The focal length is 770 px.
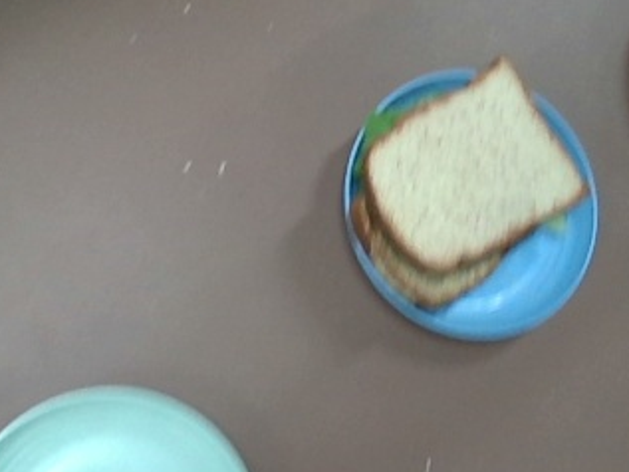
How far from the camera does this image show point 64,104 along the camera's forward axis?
544mm

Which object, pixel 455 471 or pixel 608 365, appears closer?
pixel 455 471

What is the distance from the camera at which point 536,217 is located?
54.8cm

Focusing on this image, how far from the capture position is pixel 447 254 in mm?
538

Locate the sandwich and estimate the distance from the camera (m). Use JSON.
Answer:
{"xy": [469, 183], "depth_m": 0.549}

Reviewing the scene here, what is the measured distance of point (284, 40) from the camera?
1.976 ft

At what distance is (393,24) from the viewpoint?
0.631 metres

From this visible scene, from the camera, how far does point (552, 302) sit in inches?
23.25

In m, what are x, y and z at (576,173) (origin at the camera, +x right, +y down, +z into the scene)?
(0.180, -0.041, 0.561)

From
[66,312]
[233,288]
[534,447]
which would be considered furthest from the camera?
[534,447]

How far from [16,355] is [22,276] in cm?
5.4

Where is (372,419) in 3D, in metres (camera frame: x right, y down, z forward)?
(0.041, 0.133, 0.553)

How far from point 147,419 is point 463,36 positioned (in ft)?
1.277

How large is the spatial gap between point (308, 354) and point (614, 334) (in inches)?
9.80

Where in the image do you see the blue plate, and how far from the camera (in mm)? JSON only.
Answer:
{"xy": [552, 292], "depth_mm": 598}

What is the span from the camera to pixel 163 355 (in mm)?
522

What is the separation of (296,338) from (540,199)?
7.61 inches

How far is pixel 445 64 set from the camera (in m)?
0.636

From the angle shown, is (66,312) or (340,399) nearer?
(66,312)
